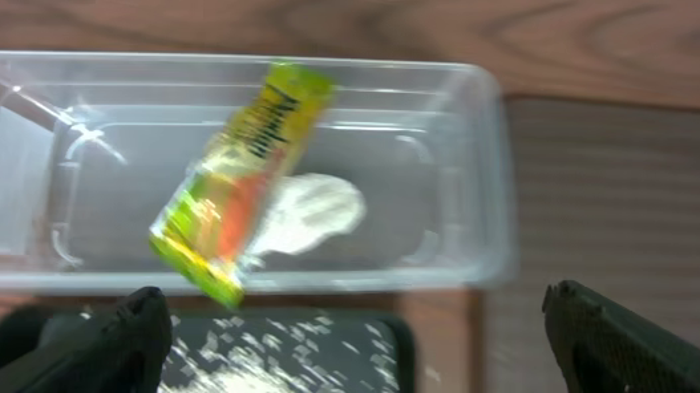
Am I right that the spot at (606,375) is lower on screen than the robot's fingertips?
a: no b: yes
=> b
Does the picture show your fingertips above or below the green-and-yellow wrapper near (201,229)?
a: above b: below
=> b
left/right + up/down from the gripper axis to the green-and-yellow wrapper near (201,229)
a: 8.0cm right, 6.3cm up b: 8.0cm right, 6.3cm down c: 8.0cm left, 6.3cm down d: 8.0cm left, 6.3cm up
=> c
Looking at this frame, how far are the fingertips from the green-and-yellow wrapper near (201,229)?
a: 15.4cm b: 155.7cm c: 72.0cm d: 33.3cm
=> a
